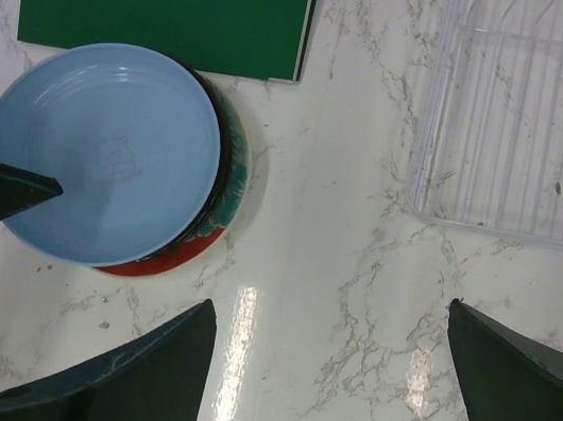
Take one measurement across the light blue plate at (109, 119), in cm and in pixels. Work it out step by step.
Actual size ≈ 19.6 cm
Opposite edges: (108, 45), (108, 264)
Size in pixels = 264 − 45 = 219 px
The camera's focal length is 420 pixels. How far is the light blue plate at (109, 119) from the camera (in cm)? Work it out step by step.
Depth = focal length × actual size / size in pixels = 420 × 19.6 / 219 = 37.6 cm
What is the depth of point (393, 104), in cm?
41.4
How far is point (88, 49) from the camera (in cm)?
36.4
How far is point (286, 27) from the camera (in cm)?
41.5
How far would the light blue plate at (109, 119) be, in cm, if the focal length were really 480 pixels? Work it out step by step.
Depth = focal length × actual size / size in pixels = 480 × 19.6 / 219 = 43.0 cm
